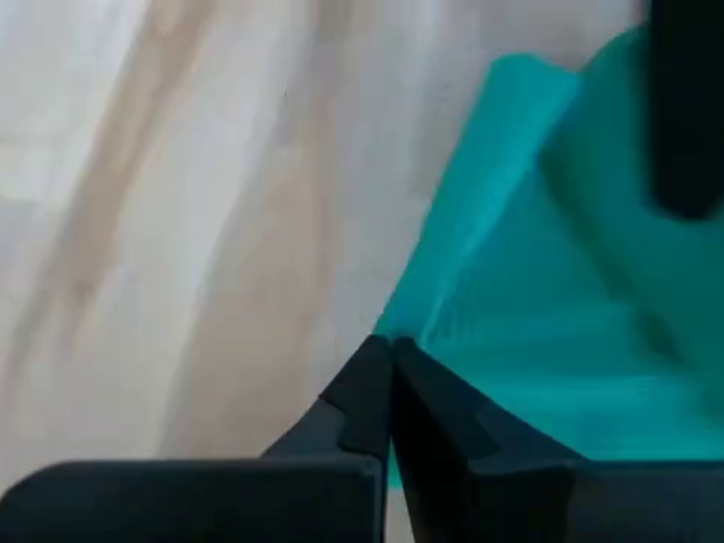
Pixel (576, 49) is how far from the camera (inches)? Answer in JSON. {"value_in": 5.5}
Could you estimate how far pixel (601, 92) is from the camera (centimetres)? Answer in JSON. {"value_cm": 10.8}
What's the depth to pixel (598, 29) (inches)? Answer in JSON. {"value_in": 5.6}
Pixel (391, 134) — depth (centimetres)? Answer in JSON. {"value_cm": 13.3}
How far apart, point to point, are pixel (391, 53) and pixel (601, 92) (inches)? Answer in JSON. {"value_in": 2.4}
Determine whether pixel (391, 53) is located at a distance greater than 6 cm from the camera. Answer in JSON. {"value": true}
